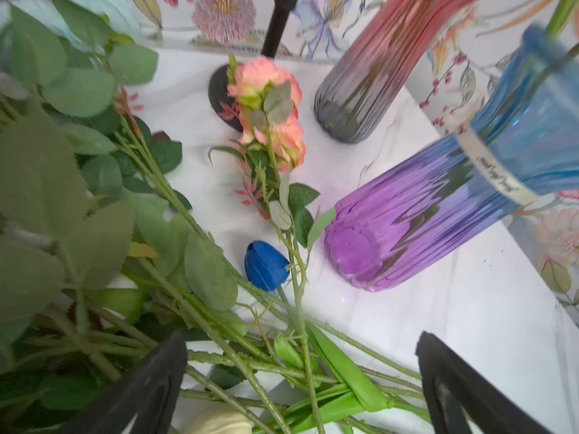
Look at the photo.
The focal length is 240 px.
Prompt: Would you say the blue tulip bud is wider than 9 cm? True or false?
Response: False

Prompt: How far into the scene is the blue tulip bud, counting from the camera in centimeters? No need to be exact.
Response: 20 cm

